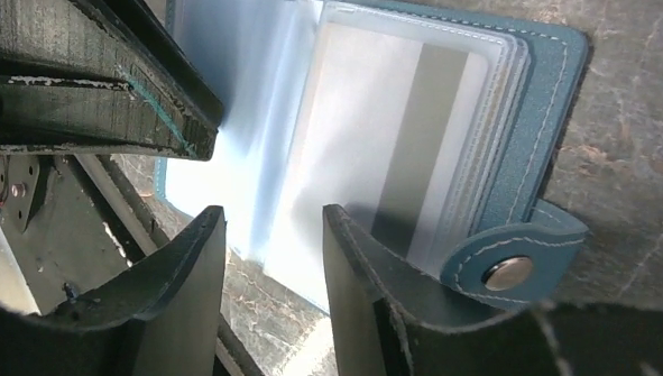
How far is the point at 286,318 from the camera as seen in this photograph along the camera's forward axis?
0.619ft

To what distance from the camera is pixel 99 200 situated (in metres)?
0.27

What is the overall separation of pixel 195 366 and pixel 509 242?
0.08 meters

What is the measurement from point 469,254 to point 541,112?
3.9 centimetres

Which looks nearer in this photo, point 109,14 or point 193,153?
point 109,14

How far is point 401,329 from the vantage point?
6.3 cm

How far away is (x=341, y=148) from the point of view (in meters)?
0.15

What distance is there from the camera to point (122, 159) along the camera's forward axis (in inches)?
9.83

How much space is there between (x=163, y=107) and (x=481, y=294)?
109mm

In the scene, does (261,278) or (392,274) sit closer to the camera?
(392,274)

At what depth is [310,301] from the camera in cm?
17.1

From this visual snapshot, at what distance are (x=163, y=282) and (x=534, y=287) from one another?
0.09 meters

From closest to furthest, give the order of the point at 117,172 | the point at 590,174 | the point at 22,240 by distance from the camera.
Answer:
the point at 590,174, the point at 117,172, the point at 22,240

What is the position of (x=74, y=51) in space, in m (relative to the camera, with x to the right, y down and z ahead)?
(-0.078, -0.042, 0.138)

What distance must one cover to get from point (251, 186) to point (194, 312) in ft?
0.32

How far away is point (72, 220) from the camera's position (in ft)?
0.94

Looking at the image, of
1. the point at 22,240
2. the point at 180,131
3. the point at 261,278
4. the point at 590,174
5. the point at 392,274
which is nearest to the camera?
the point at 392,274

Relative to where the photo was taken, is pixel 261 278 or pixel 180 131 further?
pixel 261 278

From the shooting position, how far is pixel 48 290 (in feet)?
1.00

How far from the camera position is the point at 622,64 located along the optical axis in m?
0.12

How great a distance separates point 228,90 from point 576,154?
0.397 ft

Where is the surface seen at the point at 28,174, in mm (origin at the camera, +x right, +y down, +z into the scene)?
(-203, -9, 303)

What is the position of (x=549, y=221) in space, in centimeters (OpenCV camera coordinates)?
(5.4, 0.8, 12.8)
